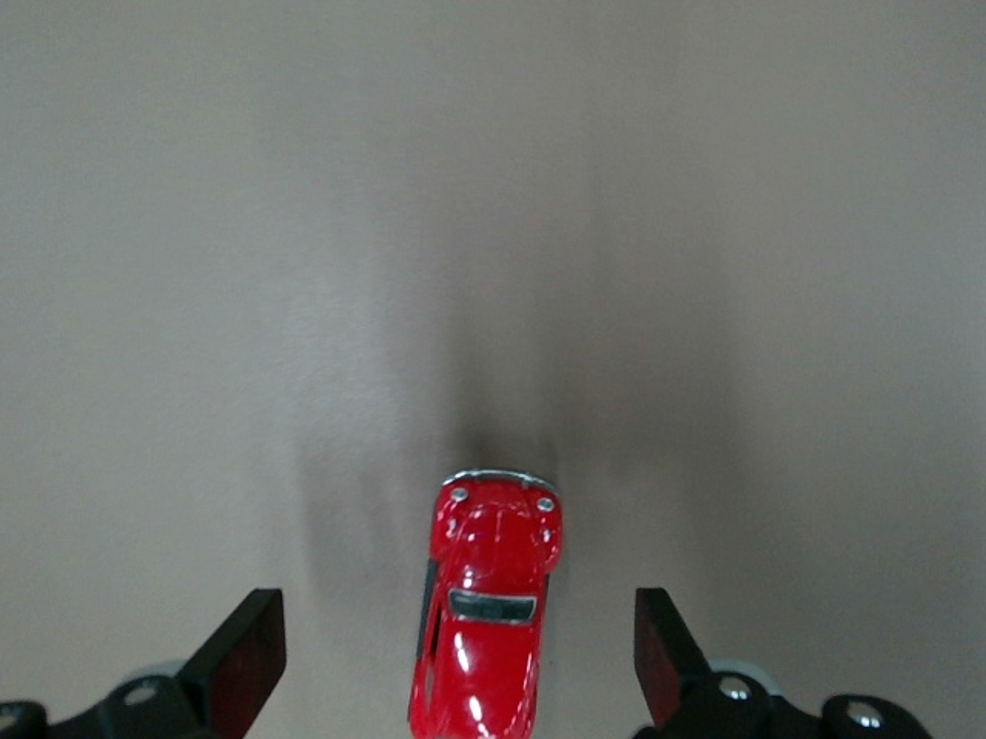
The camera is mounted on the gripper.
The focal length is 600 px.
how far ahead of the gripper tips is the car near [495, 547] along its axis 1.0 in
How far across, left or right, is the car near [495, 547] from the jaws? right by 0.4 in
